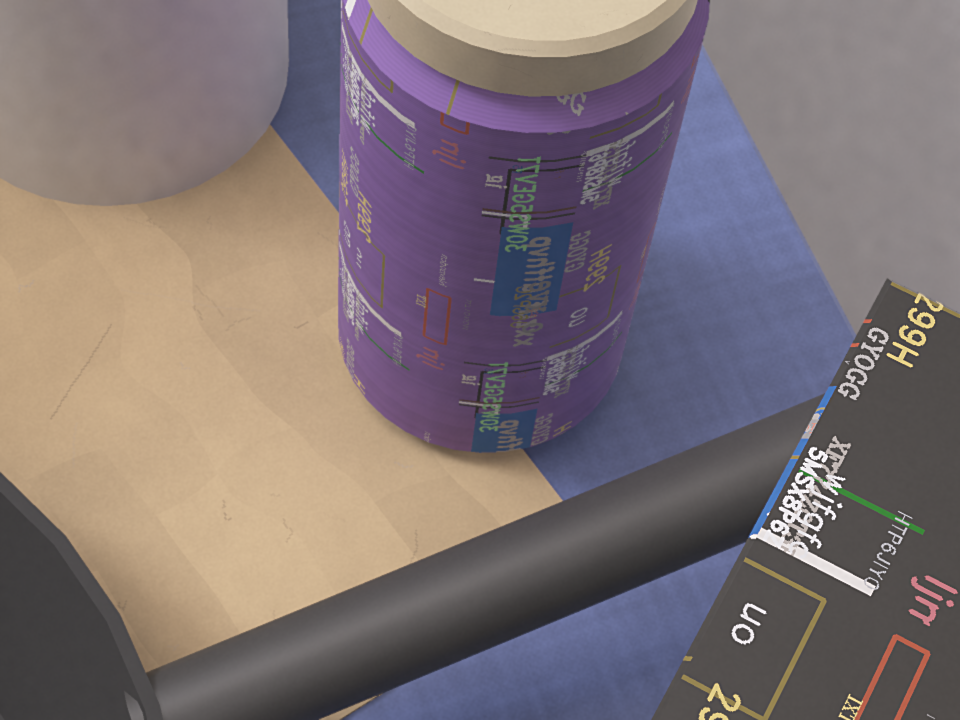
Q: Which is nearer to us in this shot, the point at (614, 80) or the point at (472, 314)?
A: the point at (614, 80)
Q: Which is nearer to us in this shot, the point at (262, 692) or the point at (720, 87)?
A: the point at (262, 692)
Q: Which is nearer to us in this shot, the point at (436, 74) or the point at (955, 293)?
A: the point at (436, 74)
Q: What is the distance between the camera and the point at (462, 224)?
A: roughly 38.5 cm
